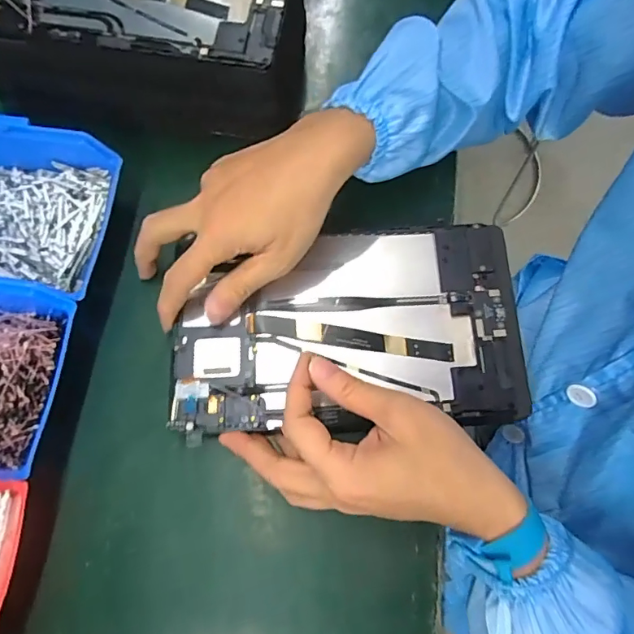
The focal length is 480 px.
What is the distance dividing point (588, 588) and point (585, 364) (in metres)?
0.147

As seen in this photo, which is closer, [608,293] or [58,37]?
[608,293]

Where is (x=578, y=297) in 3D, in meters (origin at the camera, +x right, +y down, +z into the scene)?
(0.194, -0.014, 0.353)

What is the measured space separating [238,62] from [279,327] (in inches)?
7.55

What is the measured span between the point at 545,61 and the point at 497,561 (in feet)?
1.089

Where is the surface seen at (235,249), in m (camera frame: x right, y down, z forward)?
(-0.054, -0.044, 0.326)

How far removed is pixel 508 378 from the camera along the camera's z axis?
1.097 ft

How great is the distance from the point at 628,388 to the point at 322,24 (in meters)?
0.427

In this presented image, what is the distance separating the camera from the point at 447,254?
1.210 feet

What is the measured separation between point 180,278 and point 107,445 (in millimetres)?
138

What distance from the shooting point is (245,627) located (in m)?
0.314

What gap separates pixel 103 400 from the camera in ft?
1.202

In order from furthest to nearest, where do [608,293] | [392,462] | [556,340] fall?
[556,340] → [608,293] → [392,462]

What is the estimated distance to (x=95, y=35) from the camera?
36.5cm

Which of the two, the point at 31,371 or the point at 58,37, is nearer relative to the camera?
the point at 31,371

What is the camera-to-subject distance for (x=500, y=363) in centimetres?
34.0

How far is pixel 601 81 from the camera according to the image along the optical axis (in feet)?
1.067

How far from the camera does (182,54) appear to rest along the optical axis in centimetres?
36.0

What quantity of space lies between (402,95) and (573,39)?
13.2 cm

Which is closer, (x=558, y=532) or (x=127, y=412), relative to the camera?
(x=558, y=532)

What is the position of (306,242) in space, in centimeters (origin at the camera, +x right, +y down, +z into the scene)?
(-0.7, -4.9, 33.1)

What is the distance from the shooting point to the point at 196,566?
0.325 m

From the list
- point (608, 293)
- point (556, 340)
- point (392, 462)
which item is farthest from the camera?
point (556, 340)
